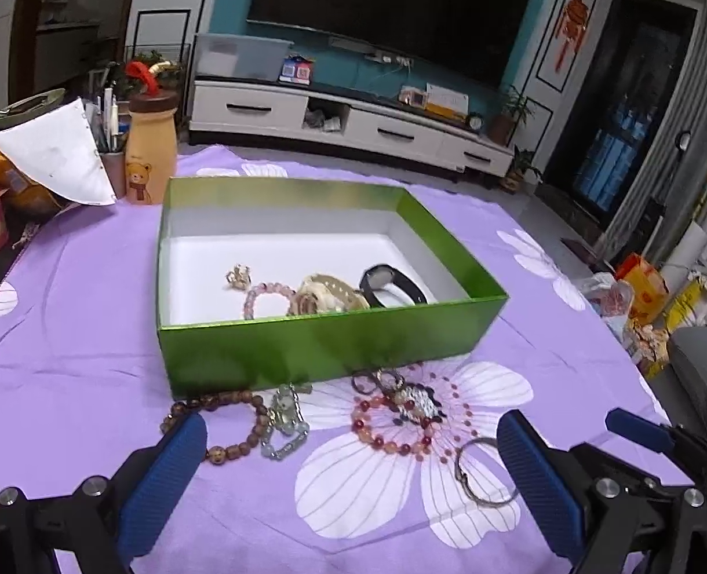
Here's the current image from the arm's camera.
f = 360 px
Q: in the picture how much farther away the spot at pixel column 359, row 143 is than the spot at pixel column 110, row 405
(Unit: centimetres) Round it. Answer in JSON.
A: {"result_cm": 171}
Q: Does the camera see the spot at pixel column 256, row 120 from a shorter distance than the spot at pixel column 246, row 172? Answer in JSON.
A: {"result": false}
Q: How far away does the spot at pixel column 441, row 86 sit from the point where this was shot? (Unit: centimetres) Round it. Answer in JSON.
A: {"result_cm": 203}
Q: As seen in the photo, which lies farther from the camera: the spot at pixel column 412, row 420 or the spot at pixel column 199, row 479? Answer in JSON.
A: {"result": "spot at pixel column 412, row 420"}
Q: How far would I have to move to get from the spot at pixel column 246, row 172 to the spot at pixel column 441, row 86 in a straight line? (Unit: centimetres) Round it. Answer in JSON.
A: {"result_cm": 204}
Q: How far do you reckon the spot at pixel column 199, row 479 is from the spot at pixel column 256, row 120? (Unit: centimetres) Round it. Answer in JSON.
A: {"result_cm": 183}
